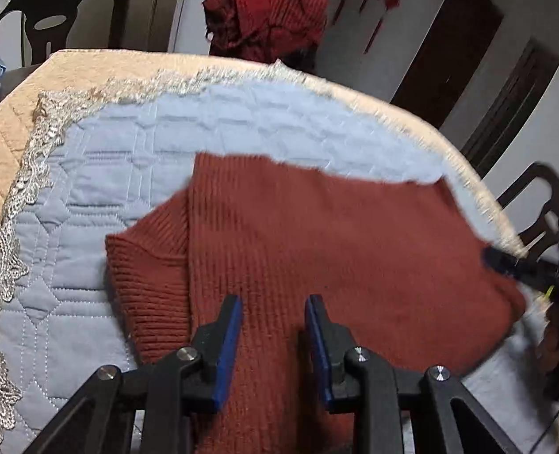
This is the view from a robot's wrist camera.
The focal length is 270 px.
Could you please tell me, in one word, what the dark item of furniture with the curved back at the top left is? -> Chair
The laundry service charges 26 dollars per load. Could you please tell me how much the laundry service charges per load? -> The laundry service charges 26 dollars per load.
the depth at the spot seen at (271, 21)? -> Roughly 79.0 centimetres from the viewpoint.
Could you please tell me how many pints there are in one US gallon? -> Eight pints
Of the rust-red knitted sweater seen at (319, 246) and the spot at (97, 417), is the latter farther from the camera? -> no
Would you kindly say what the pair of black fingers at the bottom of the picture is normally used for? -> Gripping and picking up objects
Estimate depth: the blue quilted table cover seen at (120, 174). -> Roughly 17.6 centimetres.
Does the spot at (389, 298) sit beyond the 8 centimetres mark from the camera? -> yes
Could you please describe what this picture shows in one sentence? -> A rust-red piece of fabric lies on a pale blue quilted cover with a lacy cream border, with two black gripper fingers reaching over it.
